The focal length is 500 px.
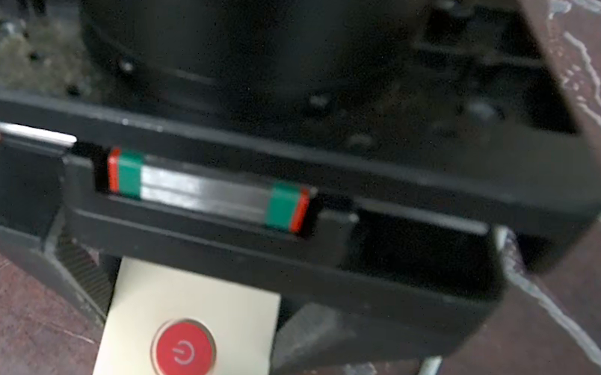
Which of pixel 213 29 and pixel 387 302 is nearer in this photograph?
pixel 213 29

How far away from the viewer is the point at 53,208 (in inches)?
3.41

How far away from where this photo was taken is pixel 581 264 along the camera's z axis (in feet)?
0.605

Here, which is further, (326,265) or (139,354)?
(139,354)

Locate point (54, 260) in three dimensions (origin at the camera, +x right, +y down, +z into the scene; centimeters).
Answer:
(-4.5, 1.3, 8.6)

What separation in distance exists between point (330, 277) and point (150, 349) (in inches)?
2.74

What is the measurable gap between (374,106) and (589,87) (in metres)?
0.151

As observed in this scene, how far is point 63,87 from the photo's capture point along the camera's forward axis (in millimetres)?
67

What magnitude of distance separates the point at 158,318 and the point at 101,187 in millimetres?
68

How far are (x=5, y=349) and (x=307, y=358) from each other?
10.7 cm

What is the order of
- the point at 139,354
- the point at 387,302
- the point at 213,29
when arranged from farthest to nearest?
1. the point at 139,354
2. the point at 387,302
3. the point at 213,29

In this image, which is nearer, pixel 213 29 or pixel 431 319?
pixel 213 29

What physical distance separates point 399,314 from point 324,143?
31 millimetres

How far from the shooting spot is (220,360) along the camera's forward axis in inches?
5.17

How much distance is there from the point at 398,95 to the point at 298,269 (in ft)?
0.091

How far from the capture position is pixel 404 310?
86mm

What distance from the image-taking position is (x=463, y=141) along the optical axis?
0.255 feet

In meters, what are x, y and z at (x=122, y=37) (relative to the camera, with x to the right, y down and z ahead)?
(-0.024, -0.019, 0.066)

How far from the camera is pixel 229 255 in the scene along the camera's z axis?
0.078 metres

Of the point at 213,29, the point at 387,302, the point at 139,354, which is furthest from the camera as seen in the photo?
the point at 139,354

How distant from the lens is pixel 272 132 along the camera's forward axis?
2.74 inches

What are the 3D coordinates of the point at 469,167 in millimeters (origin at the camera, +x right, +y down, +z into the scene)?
(20, -2, 74)

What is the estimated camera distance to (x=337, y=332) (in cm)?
9.9
